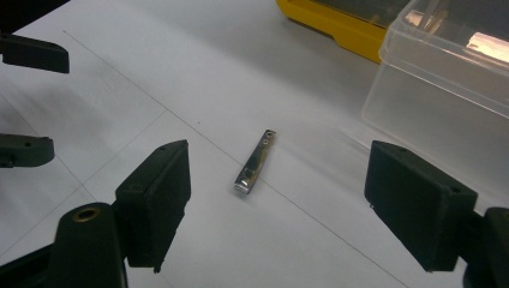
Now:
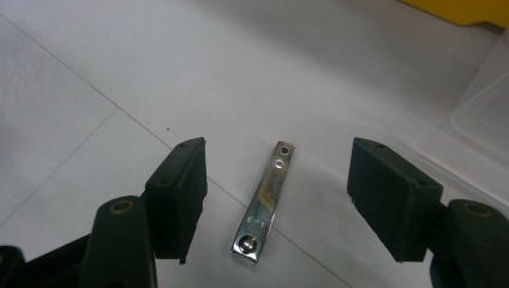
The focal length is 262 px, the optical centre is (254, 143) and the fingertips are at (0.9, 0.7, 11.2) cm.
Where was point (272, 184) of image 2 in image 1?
[261, 152]
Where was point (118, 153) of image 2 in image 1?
[167, 135]
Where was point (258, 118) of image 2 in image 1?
[254, 117]
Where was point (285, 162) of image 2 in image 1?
[269, 140]
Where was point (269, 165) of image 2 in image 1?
[260, 143]
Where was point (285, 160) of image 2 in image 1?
[269, 139]
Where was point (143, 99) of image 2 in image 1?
[184, 104]
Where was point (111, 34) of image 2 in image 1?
[164, 65]
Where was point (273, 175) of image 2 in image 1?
[261, 148]
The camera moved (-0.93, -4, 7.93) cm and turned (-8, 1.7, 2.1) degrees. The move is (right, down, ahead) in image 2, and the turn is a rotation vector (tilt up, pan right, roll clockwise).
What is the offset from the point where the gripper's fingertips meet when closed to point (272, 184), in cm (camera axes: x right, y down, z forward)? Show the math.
Match in image 1: (261, 152)
Lens distortion: small
With the camera's turn undone = (261, 152) rotated by (8, -1.7, -2.1) degrees = (253, 115)
Disparity in y = 115 - 184 = -69 px
Pixels from centre = 115 - 143 = -28 px
Depth = (focal length * move down - pixels from centre * move ahead) / disparity = (262 * (-4) - (-28) * 7.93) / (-69) = (-1048 - (-222.04)) / (-69) = -825.96 / (-69) = 12.0 cm
Right of the camera = (x - centre x) * depth / focal length = (272 - 254) * 12.0 / 262 = 0.8 cm
Down from the camera = (y - centre y) * depth / focal length = (184 - 143) * 12.0 / 262 = 1.9 cm
From the fingertips = (right, down, depth) - fingertips = (0.8, 1.9, 12.0) - (0.9, 0.7, 11.2) = (-0.1, 1.2, 0.8) cm
Between the fingers? maybe
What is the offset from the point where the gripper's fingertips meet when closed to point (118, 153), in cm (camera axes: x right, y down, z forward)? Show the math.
Match in image 1: (167, 135)
Lens distortion: small
With the camera's turn undone = (167, 135) rotated by (8, -1.7, -2.1) degrees = (156, 101)
Disparity in y = 101 - 153 = -52 px
Pixels from centre = 101 - 143 = -42 px
Depth = (focal length * move down - pixels from centre * move ahead) / disparity = (262 * (-4) - (-42) * 7.93) / (-52) = (-1048 - (-333.06)) / (-52) = -714.94 / (-52) = 13.7 cm
Right of the camera = (x - centre x) * depth / focal length = (118 - 254) * 13.7 / 262 = -7.1 cm
Down from the camera = (y - centre y) * depth / focal length = (153 - 143) * 13.7 / 262 = 0.5 cm
From the fingertips = (right, down, depth) - fingertips = (-7.1, 0.5, 13.7) - (0.9, 0.7, 11.2) = (-8.0, -0.2, 2.5) cm
Between the fingers? no
